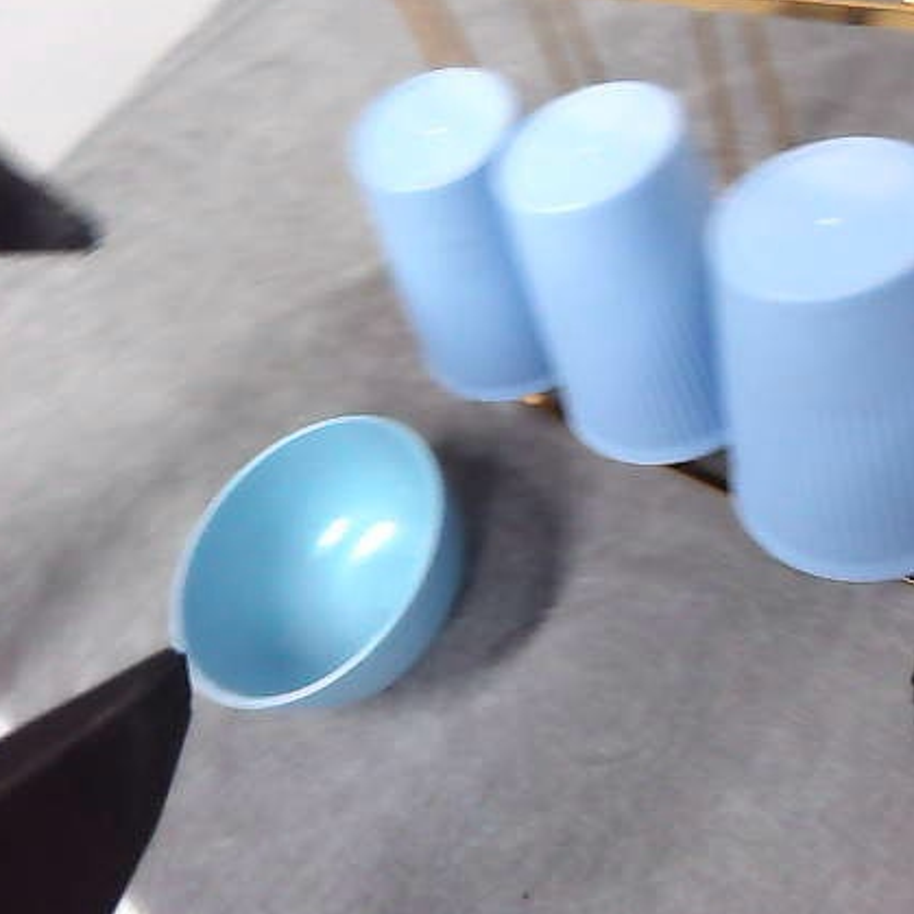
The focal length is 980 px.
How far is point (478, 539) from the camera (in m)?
0.414
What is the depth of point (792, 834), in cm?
30.1
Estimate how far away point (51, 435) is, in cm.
59.9
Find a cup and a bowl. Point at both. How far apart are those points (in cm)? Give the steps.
Cup: at (862, 385), depth ≈ 23.9 cm
Bowl: at (319, 576), depth ≈ 42.1 cm
Difference across the image ≈ 18.9 cm
Depth difference = 42.1 - 23.9 = 18.2 cm
Total distance = sqrt(difference across the image^2 + depth difference^2) = sqrt(18.9^2 + 18.2^2) = 26.2 cm
